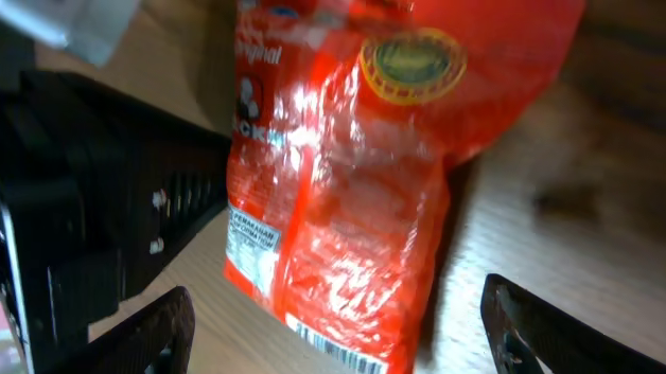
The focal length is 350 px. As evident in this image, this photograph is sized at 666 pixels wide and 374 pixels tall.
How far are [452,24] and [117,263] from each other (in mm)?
124

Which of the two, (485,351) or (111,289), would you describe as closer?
(111,289)

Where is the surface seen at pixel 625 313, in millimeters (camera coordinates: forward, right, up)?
(105, 89, -38)

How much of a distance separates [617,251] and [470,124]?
2.37 inches

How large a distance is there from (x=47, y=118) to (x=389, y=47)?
9.9 cm

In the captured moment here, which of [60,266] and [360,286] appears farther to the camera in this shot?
[360,286]

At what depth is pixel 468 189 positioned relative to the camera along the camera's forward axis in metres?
0.122

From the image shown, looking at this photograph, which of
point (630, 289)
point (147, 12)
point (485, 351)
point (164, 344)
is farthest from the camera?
point (147, 12)

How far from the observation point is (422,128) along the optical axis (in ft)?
0.317

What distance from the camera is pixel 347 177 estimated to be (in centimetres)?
11.2

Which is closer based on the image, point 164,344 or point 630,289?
point 164,344

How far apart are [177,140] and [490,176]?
108 millimetres

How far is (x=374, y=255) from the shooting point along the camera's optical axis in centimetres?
11.4

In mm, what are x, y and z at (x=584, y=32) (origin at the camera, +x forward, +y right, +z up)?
(96, 71, 43)

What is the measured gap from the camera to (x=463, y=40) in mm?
96

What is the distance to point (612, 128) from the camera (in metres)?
0.097

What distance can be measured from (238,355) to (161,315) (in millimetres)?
167

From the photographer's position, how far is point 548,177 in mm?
108

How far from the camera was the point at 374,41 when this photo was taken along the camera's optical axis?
10.2cm

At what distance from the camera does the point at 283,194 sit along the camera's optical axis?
0.431 ft

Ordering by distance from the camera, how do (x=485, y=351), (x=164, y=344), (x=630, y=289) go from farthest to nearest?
(x=485, y=351), (x=630, y=289), (x=164, y=344)

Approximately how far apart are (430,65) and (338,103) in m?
0.028

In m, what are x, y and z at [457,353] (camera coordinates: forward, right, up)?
(0.138, 0.050, -0.067)
